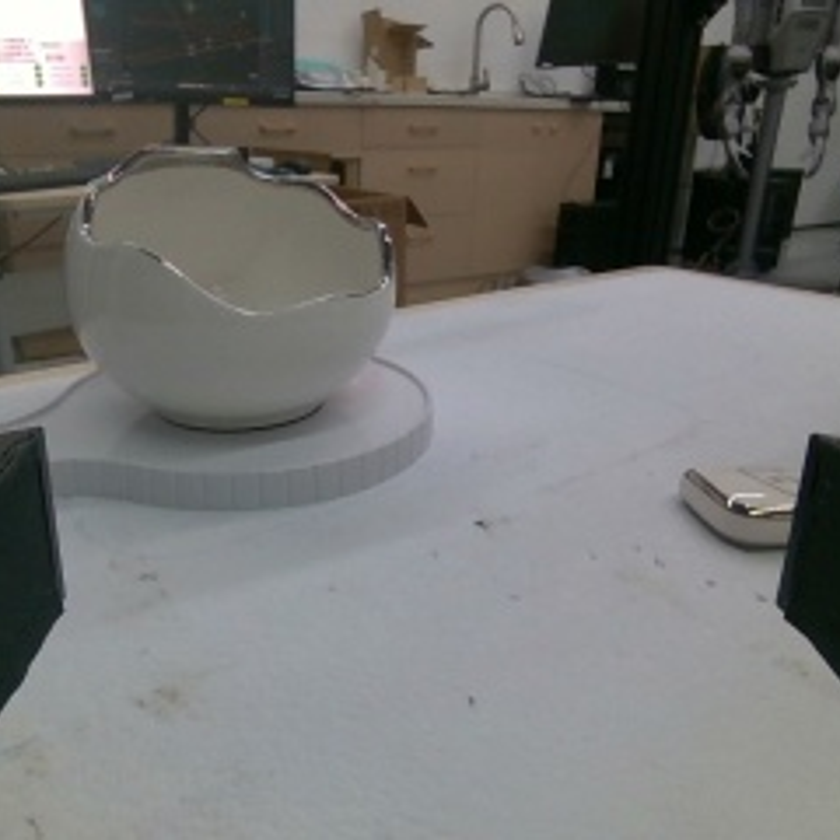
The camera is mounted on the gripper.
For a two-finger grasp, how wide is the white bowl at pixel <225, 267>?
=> I'd estimate 0.12 m.
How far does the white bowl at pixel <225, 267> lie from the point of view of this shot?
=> 0.36 m.
